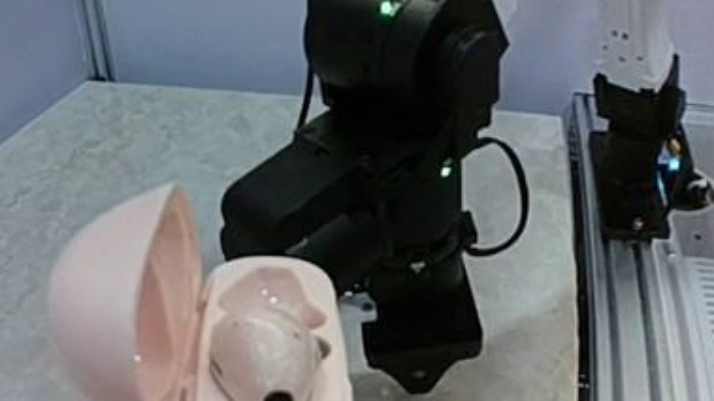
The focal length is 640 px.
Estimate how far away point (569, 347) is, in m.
0.426
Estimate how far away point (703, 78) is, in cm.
70.8
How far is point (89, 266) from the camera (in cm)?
7.4
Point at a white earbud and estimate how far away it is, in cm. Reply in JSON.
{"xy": [266, 354], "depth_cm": 7.0}
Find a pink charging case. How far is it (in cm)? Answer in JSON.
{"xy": [132, 311], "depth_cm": 6.7}
